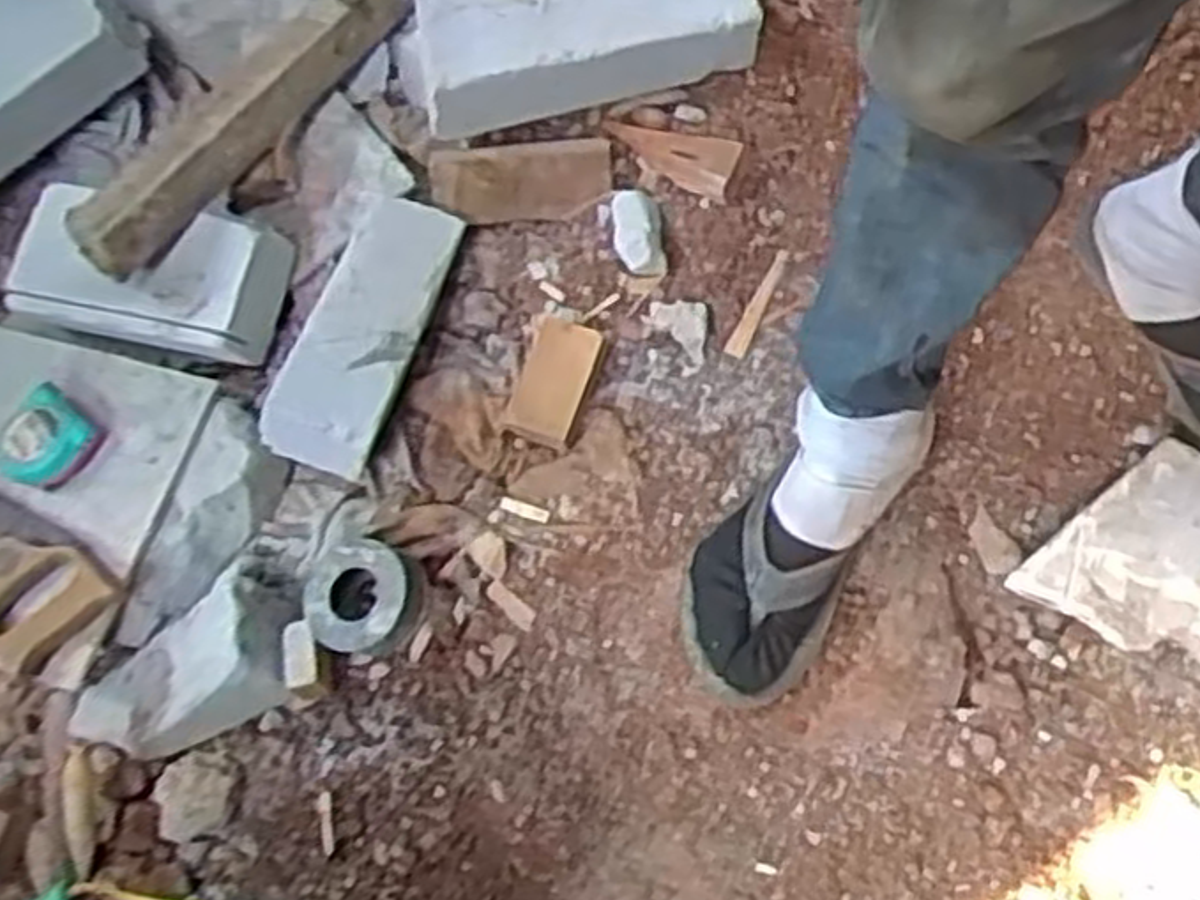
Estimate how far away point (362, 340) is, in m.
0.937
